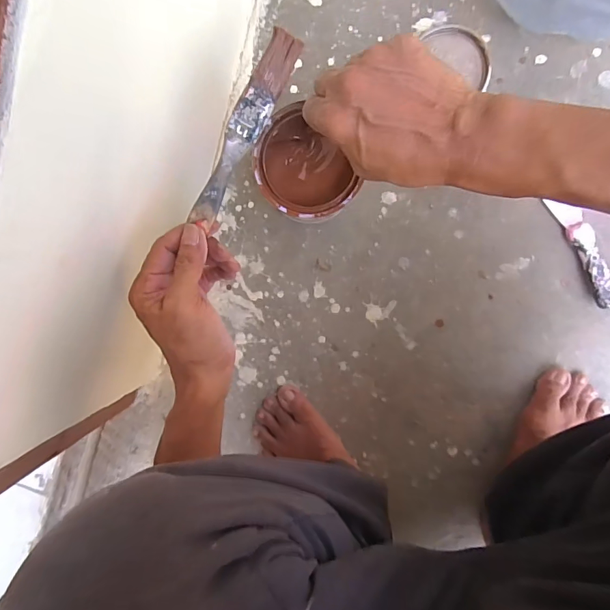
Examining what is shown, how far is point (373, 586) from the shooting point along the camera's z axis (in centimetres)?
29.0

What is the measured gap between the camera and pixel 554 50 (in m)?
0.460

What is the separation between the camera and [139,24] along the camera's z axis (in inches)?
11.78

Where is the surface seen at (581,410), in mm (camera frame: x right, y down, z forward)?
(325, 123, 514)

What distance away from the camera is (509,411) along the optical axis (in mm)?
534

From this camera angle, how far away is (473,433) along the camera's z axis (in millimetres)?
541

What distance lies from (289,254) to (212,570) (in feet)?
1.223

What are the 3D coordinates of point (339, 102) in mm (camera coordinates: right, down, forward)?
(21, -125, 253)

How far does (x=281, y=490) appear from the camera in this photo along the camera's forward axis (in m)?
0.278

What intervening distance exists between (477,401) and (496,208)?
0.768 ft

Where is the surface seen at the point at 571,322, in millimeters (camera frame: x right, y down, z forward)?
(315, 19, 512)

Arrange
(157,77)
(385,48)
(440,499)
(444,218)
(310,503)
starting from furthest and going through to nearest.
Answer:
(440,499), (444,218), (157,77), (310,503), (385,48)

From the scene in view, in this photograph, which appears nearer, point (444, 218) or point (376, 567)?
point (376, 567)

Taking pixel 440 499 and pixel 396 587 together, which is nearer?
pixel 396 587

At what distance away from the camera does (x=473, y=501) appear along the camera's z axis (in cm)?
55.7

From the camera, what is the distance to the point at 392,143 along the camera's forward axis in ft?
0.842

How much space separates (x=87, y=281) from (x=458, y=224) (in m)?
0.401

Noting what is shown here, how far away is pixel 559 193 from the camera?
0.737 feet

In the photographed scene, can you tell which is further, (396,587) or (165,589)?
(396,587)

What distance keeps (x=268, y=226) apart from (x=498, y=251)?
10.85 inches

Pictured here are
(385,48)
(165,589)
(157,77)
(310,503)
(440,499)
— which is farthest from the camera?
(440,499)

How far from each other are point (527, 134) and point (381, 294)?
302 mm

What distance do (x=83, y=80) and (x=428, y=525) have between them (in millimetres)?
612
